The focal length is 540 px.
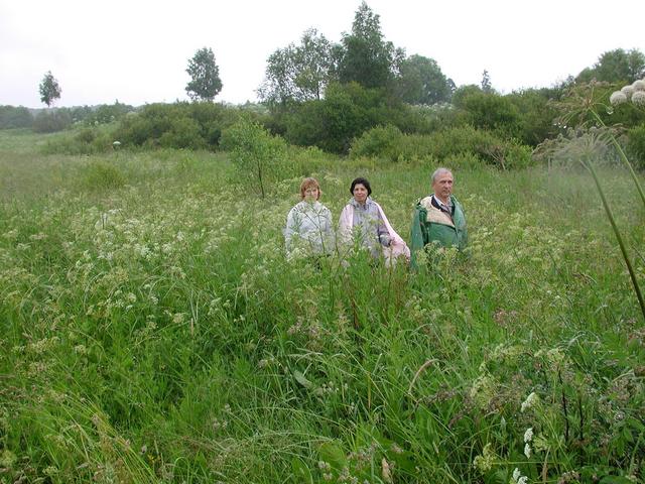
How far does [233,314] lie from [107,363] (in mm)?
942

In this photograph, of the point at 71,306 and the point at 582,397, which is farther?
the point at 71,306

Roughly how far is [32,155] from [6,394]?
2905cm

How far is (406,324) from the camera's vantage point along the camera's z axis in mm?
3508

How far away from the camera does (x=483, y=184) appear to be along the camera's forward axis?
12867 mm

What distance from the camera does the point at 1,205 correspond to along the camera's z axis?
9266 millimetres

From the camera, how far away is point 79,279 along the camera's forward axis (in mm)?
4328

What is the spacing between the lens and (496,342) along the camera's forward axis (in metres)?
3.02

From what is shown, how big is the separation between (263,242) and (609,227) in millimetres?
3536

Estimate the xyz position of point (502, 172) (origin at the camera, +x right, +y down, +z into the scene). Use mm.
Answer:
(5016, -1925, 14969)

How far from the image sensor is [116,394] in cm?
329

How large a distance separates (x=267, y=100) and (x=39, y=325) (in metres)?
48.7

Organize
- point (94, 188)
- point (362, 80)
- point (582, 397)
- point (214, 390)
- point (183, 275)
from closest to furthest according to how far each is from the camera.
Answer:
point (582, 397), point (214, 390), point (183, 275), point (94, 188), point (362, 80)

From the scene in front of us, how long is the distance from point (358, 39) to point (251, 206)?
136ft

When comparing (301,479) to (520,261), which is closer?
(301,479)

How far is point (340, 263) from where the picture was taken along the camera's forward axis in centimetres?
402

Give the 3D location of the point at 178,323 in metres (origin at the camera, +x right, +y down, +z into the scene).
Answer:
(-1.04, 0.58, 3.87)

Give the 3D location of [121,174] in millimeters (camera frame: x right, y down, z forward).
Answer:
(-6185, -2062, 16516)

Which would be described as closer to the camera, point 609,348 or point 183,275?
point 609,348

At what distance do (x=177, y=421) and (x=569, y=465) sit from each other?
6.66ft

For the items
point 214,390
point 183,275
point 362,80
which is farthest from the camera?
point 362,80

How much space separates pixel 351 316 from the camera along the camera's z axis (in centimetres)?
365

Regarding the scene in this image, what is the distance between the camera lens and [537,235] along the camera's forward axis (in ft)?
13.0
